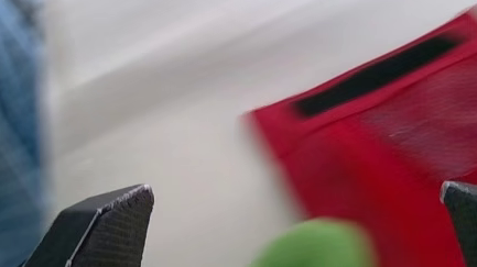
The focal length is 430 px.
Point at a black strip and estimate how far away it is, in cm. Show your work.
Pixel: (403, 63)
Edges: (301, 112), (456, 37)
Size in the image = sqrt((456 - 301)**2 + (112 - 37)**2) = 172 px
Real size ~ 11.0 cm
Depth = focal length * real size / size in the image = 430 * 11.0 / 172 = 27.5 cm
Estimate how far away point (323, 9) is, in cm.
34.8
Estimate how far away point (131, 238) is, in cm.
8.8
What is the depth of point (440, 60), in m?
0.261
